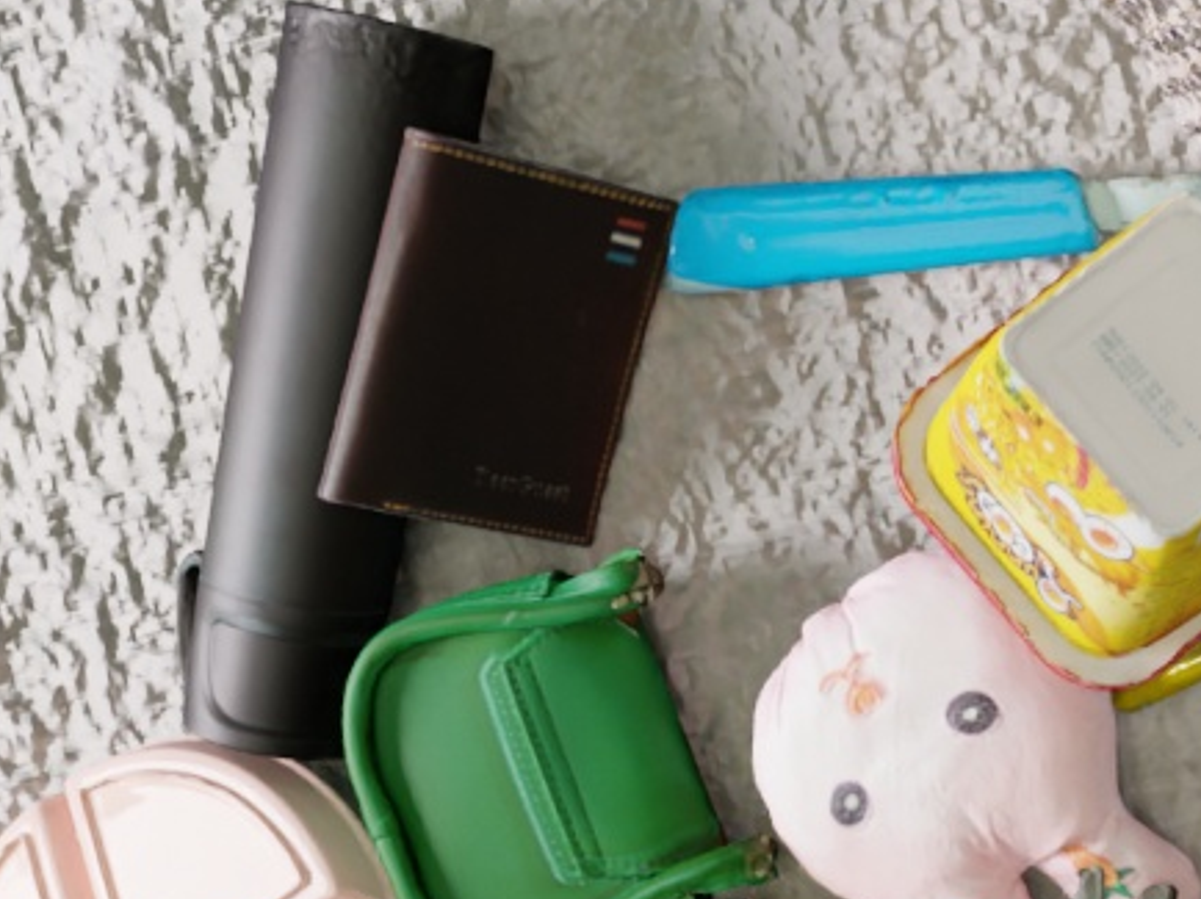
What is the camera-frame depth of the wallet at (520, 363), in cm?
82.9
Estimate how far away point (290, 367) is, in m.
0.818
